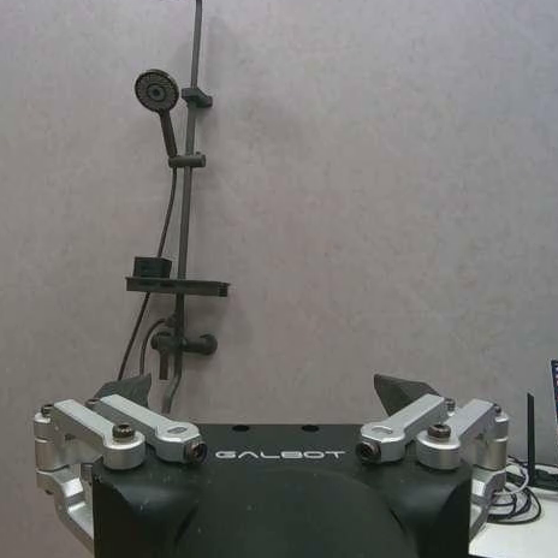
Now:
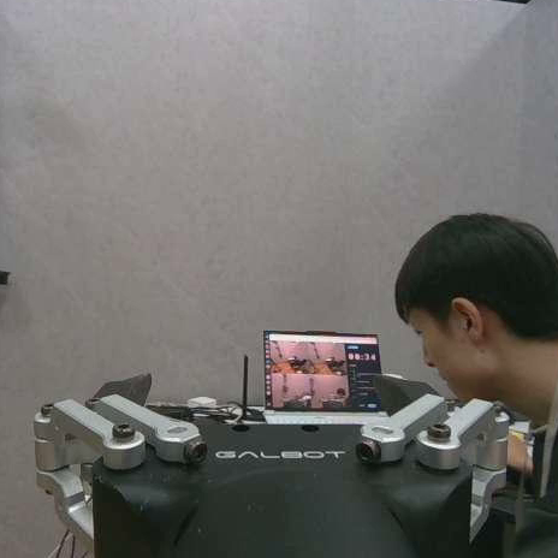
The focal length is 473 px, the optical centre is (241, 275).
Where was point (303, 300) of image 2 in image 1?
out of view
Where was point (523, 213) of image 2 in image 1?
out of view
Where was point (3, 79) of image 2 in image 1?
[220, 82]
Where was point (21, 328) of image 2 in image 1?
[241, 344]
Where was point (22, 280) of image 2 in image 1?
[242, 292]
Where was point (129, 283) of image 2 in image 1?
[359, 294]
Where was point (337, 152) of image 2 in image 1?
out of view
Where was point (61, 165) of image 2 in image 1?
[281, 164]
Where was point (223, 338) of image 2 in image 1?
[482, 366]
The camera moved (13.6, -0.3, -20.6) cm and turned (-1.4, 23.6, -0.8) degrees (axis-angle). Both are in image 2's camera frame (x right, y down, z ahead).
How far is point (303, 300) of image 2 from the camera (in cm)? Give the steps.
In image 1: out of view, so can't triangulate
Depth ≈ 153.9 cm
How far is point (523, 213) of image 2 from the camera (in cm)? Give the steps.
In image 1: out of view, so can't triangulate
Depth ≈ 158.1 cm
